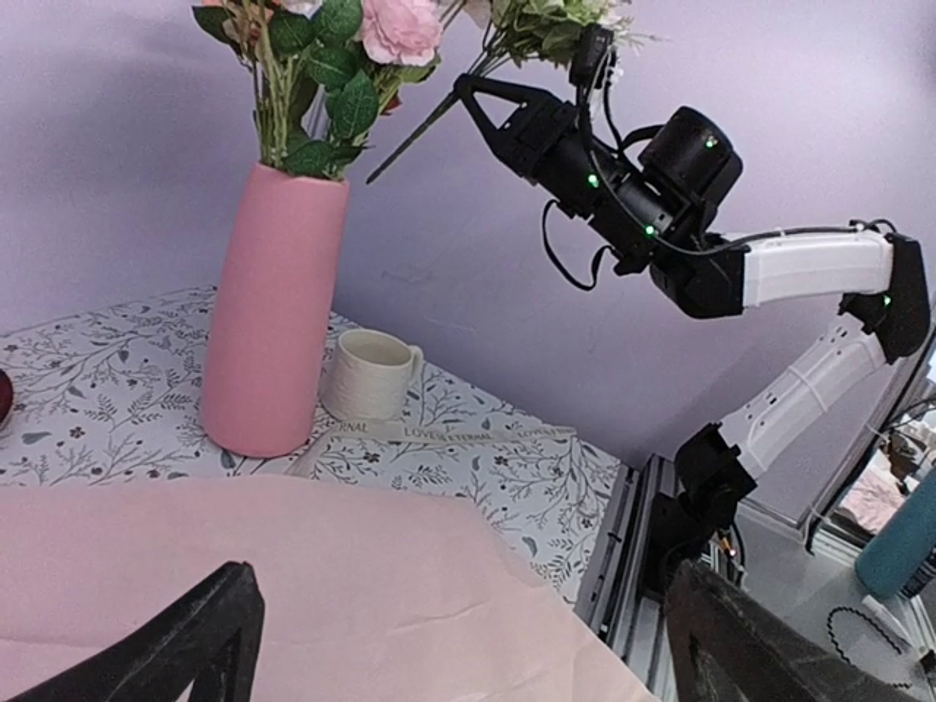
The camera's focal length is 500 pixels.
1. If a lidar swept both from the same distance, which of the leaf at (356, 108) or the cream mug would it hit with more beams? Format: JSON
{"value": "the cream mug"}
2. Switching sharp focus from the cream mug to the leaf, should the focus distance move farther or nearer? Format: JSON
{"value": "nearer"}
3. Would the leaf have a bigger row number than the vase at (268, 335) in an image array where row 0 is the top? Format: JSON
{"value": "no"}
4. When grasped by the same hand, would the vase stick out further from the fingers than the leaf? Format: JSON
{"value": "yes"}
5. With one ping from a sonar on the camera, would it pick up the echo off the cream mug after the one off the pink rose at (401, 29)? Format: JSON
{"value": "yes"}
6. Starting a slow downward pan at the top of the picture, which would a viewer see before the other: the leaf or the vase? Format: JSON
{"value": "the leaf"}
